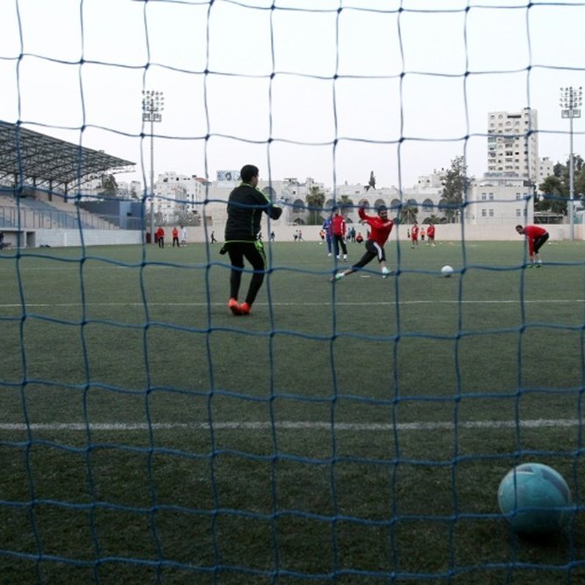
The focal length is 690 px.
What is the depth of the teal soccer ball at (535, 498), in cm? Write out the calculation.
Edges: (497, 498), (572, 498)
Real size: about 28.8 cm
Size in pixels = 572 - 497 = 75 px
Distance = focal length * real size / size in pixels = 690 * 28.8 / 75 = 265.0 cm
